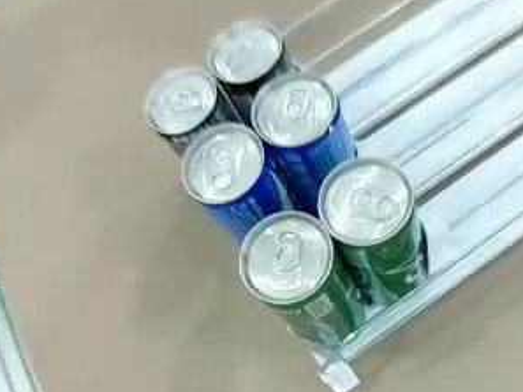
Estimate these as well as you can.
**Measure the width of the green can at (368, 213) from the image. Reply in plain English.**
Maybe 4.5 centimetres.

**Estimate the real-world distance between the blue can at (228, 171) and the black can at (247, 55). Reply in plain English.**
I'd say 9.7 centimetres.

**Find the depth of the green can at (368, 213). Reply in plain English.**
Somewhere near 33.6 centimetres.

